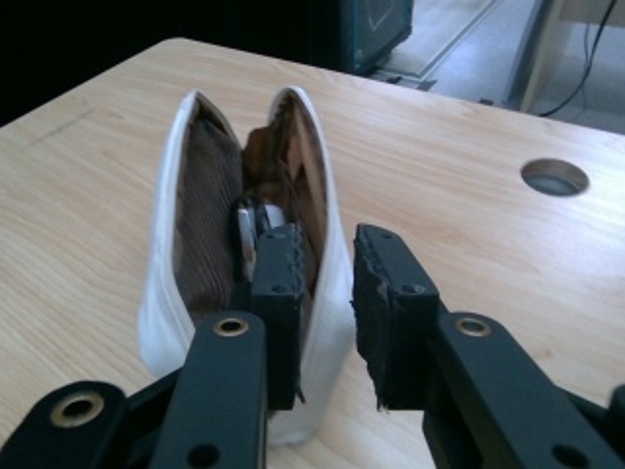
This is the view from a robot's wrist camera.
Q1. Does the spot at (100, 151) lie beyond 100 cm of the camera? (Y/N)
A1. N

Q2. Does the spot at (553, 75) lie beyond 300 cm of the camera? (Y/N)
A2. N

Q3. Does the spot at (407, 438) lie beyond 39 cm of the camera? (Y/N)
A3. N

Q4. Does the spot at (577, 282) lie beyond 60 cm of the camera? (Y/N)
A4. N

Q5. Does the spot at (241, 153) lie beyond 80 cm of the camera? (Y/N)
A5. N

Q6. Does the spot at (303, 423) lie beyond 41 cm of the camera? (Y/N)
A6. N

